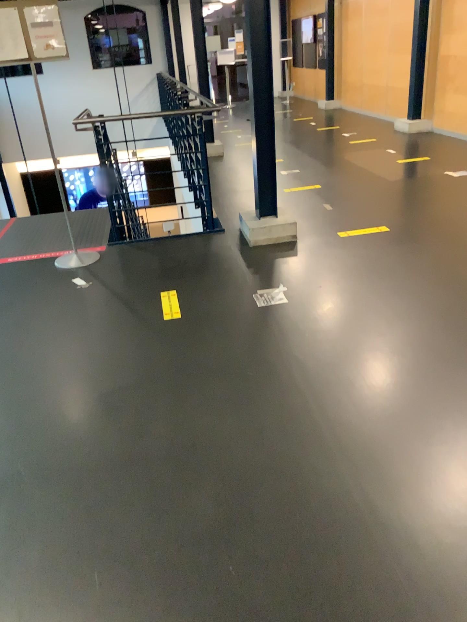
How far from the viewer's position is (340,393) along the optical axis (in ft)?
7.36

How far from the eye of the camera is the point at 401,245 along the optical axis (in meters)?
3.77

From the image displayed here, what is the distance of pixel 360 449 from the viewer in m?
1.93

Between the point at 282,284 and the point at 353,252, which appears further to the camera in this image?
the point at 353,252

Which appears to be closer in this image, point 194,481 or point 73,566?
point 73,566

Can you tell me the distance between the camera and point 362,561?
151 cm

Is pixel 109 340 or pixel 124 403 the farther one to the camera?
pixel 109 340

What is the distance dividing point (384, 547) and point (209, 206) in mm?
3374

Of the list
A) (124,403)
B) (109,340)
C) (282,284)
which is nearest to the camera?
(124,403)

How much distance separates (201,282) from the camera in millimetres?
3451

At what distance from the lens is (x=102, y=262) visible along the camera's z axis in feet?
13.0

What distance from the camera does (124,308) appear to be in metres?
3.18

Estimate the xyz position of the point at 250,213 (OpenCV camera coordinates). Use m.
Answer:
(0.16, -0.81, 4.60)

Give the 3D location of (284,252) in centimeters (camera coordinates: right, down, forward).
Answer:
(39, -38, 384)

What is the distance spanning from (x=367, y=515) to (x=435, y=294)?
1.72 m

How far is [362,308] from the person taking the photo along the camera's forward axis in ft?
9.61

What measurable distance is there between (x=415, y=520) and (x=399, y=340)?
1117mm

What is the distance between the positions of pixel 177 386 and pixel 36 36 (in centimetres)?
262

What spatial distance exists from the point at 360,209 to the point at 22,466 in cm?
365

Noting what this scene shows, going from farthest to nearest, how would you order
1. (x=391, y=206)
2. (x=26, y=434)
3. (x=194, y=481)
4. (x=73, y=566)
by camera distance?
1. (x=391, y=206)
2. (x=26, y=434)
3. (x=194, y=481)
4. (x=73, y=566)

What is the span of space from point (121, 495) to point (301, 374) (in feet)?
3.23

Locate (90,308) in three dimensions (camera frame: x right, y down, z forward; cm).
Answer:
(-89, 3, 321)

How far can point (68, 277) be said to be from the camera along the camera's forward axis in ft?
12.3
